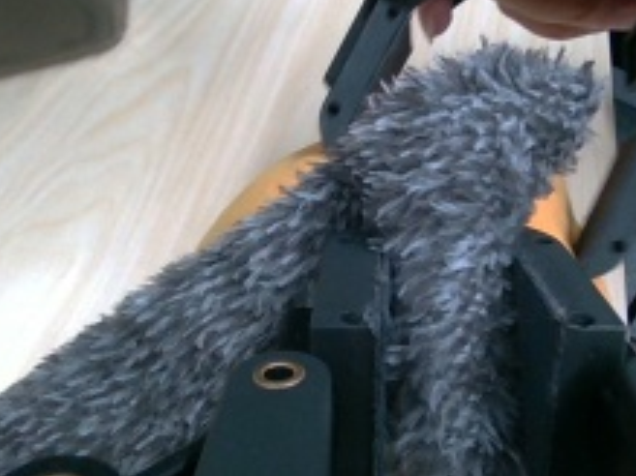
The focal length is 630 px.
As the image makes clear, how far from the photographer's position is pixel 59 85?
0.311m

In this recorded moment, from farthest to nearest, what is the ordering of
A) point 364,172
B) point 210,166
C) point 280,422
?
point 210,166, point 364,172, point 280,422

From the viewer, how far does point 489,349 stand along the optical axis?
0.086m

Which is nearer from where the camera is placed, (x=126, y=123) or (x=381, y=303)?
(x=381, y=303)

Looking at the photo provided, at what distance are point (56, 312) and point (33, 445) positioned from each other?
0.151 meters

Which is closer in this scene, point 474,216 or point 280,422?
point 280,422

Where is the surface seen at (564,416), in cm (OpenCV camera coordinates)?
(3.0, 2.2, 7.5)

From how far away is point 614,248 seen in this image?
0.455ft

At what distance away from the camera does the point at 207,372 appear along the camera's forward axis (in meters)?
0.107

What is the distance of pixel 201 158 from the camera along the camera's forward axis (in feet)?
0.968

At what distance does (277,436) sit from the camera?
62 mm

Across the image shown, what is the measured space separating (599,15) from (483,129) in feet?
0.429

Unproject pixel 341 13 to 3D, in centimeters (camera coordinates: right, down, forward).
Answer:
(1.5, -13.7, 38.2)

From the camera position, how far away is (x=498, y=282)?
0.091 meters

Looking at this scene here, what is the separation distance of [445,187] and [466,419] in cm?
3.6

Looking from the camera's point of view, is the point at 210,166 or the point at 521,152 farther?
the point at 210,166

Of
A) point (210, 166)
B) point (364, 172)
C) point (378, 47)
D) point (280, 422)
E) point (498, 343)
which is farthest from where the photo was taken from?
point (210, 166)

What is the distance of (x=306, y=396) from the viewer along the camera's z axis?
0.068 metres

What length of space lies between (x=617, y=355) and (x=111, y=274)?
8.39 inches

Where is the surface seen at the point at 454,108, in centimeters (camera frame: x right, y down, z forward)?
(2.4, -2.3, 10.9)

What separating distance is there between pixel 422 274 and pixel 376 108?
4.0 cm

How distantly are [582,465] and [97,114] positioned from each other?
0.909 feet

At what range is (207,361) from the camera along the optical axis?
10.8 cm
